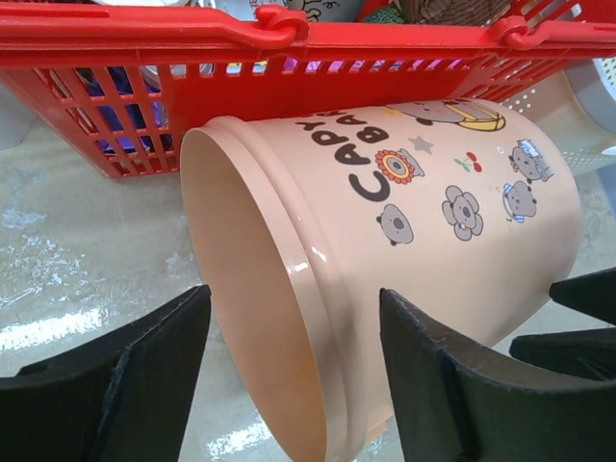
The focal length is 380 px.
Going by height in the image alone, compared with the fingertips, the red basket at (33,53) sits higher.
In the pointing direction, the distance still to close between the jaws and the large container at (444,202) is 6.6 cm.
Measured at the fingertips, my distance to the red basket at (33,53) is 14.5 cm.
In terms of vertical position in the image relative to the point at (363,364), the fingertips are further up.
